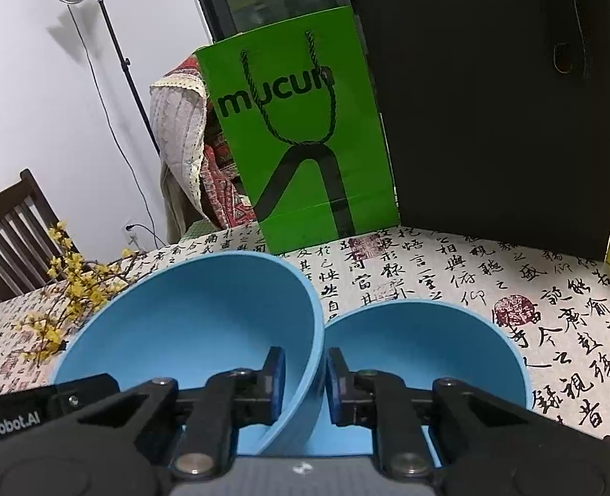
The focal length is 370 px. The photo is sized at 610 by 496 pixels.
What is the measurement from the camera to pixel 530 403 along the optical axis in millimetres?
153

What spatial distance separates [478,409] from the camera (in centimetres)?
7.5

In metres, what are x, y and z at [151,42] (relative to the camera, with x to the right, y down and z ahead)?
(-0.728, -0.990, 1.442)

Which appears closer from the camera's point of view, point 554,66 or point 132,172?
point 554,66

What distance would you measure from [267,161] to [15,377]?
20.03 inches

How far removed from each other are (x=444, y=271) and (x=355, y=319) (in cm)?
16.4

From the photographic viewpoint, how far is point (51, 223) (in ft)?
3.549

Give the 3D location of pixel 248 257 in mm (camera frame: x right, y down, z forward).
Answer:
(-29, 5, 186)

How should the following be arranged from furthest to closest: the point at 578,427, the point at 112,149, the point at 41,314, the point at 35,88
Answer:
the point at 112,149
the point at 35,88
the point at 41,314
the point at 578,427

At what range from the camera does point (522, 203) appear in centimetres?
33.7

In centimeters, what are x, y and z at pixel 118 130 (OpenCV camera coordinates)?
(-96.0, -61.6, 165.2)

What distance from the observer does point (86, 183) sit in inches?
55.00

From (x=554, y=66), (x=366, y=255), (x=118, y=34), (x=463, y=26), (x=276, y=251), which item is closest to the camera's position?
(x=554, y=66)

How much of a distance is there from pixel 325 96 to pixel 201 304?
0.273 metres

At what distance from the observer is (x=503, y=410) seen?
0.069 meters

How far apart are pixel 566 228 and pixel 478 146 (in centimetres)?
12.8

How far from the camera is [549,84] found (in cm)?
25.0

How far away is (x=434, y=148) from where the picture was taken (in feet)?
1.218

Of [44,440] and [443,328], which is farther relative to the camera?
[443,328]

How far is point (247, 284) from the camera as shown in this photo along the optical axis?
0.193 m

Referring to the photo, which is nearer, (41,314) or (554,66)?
(554,66)

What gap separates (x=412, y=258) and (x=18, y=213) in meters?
1.225

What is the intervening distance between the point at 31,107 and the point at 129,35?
1.946 ft
